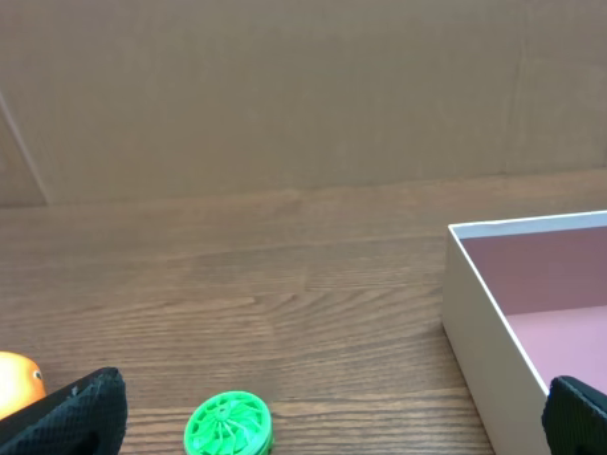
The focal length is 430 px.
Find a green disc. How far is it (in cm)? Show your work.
Position in the image: (228, 426)
Opposite edges: (184, 433), (271, 433)
Apparent size = 271 - 184 = 87 px
True size ≈ 5.0 cm
Depth = focal length · true size / apparent size = 430 · 5.0 / 87 = 24.7 cm
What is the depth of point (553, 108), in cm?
56.0
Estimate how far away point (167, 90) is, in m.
0.533
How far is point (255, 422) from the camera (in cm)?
25.2
